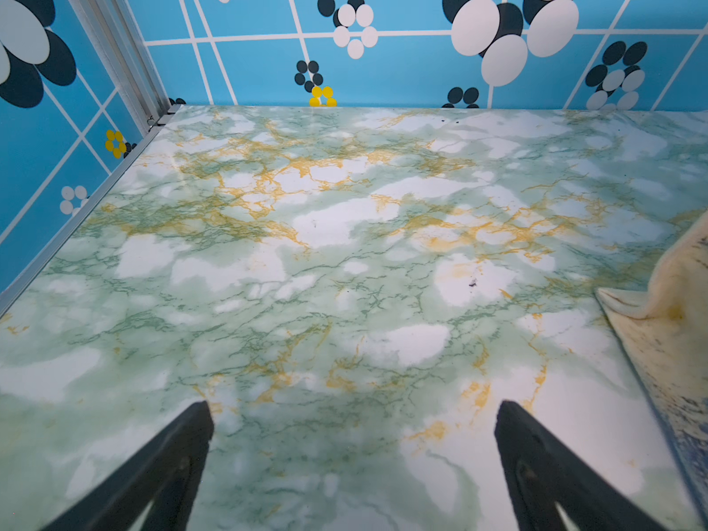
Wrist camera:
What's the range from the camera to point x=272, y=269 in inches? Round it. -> 9
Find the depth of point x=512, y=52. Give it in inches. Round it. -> 14
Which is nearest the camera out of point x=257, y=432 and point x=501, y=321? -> point x=257, y=432
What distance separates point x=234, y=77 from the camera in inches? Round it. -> 15
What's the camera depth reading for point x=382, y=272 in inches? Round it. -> 9
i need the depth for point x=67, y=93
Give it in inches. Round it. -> 12
